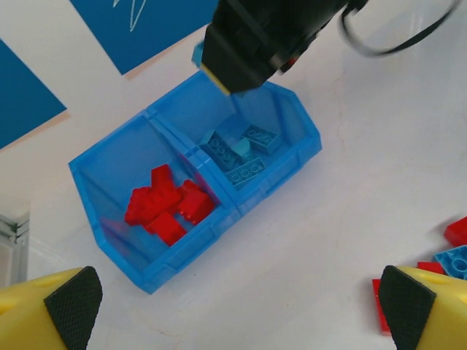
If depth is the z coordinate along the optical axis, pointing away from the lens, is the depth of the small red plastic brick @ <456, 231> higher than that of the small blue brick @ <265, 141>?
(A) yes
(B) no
(B)
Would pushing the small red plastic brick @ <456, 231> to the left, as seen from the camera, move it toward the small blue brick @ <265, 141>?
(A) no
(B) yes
(B)
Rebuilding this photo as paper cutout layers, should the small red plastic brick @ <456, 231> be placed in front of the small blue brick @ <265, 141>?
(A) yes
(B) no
(A)
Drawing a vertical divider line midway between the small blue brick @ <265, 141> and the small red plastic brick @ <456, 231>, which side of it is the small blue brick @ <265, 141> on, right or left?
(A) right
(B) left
(B)
